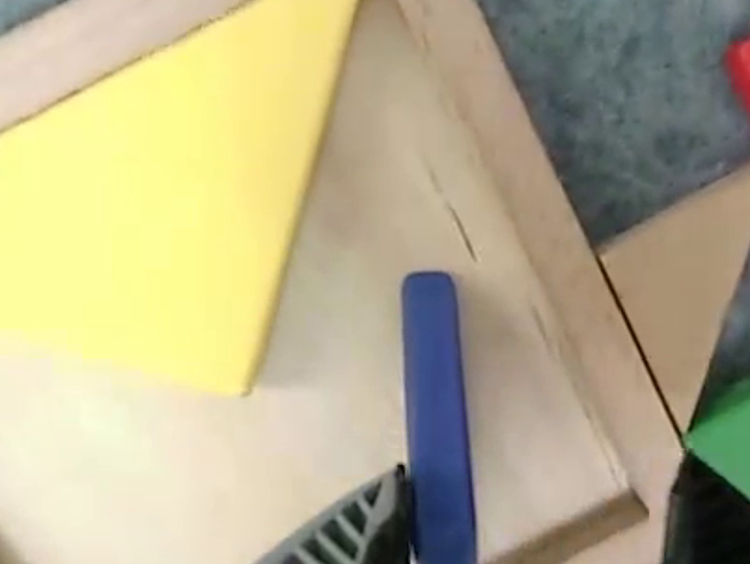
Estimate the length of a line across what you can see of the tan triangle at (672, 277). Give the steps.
Real size: about 2.5 cm
Edges: (601, 252), (730, 297)
Size in the image = sqrt((730 - 601)^2 + (297 - 252)^2) = 137 px
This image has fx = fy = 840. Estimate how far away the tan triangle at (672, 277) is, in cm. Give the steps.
Distance from the camera = focal length * real size / size in the image = 840 * 2.5 / 137 = 15.3 cm
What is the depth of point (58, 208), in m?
0.13
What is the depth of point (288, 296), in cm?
14.3
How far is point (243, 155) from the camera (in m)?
0.13
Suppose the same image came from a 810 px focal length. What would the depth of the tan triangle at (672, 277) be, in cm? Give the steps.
Distance from the camera = focal length * real size / size in the image = 810 * 2.5 / 137 = 14.8 cm
